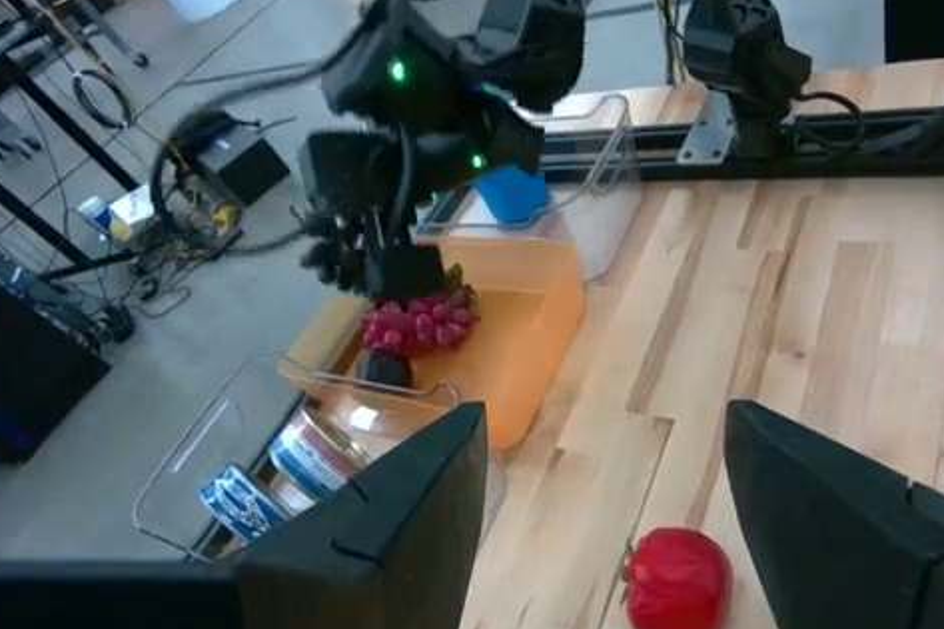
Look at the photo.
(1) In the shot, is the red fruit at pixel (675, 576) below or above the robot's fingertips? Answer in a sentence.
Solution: In the shot, the red fruit at pixel (675, 576) is below the robot's fingertips.
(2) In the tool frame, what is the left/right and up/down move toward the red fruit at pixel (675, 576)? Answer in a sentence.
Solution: The sideways and vertical offset from the gripper's axis to the red fruit at pixel (675, 576) is 60 mm to the right and 211 mm down.
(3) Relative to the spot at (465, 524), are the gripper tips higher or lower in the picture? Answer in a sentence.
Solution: In the picture, the gripper tips appear higher than the spot at (465, 524).
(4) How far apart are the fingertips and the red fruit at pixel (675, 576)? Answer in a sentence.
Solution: The distance separating the red fruit at pixel (675, 576) from the fingertips is 294 mm.
